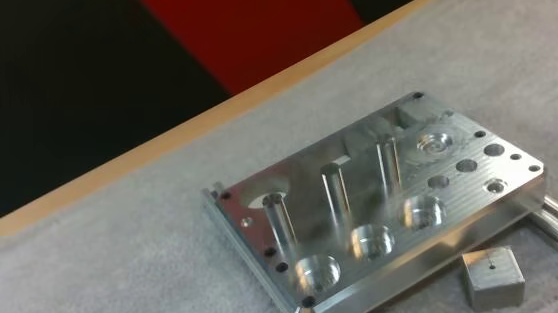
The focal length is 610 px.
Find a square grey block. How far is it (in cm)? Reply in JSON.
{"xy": [492, 270], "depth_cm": 48.6}
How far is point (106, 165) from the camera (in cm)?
75.8
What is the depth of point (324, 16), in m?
1.087
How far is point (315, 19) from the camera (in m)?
1.079
